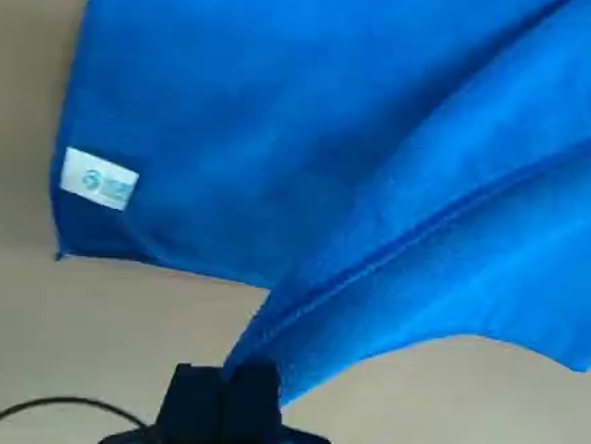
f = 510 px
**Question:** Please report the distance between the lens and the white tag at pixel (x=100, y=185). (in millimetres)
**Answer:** The depth is 243 millimetres.

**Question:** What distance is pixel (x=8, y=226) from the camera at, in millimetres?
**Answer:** The camera is 253 millimetres from pixel (x=8, y=226).

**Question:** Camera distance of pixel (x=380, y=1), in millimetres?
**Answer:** 227 millimetres from the camera.

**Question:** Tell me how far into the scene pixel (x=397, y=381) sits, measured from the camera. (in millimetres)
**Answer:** I'd estimate 365 millimetres.

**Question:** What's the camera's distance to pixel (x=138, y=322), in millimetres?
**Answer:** The camera is 298 millimetres from pixel (x=138, y=322).

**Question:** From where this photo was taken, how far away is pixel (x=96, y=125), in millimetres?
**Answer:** It's about 232 millimetres away.

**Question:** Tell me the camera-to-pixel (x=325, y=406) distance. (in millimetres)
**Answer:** The camera is 365 millimetres from pixel (x=325, y=406).

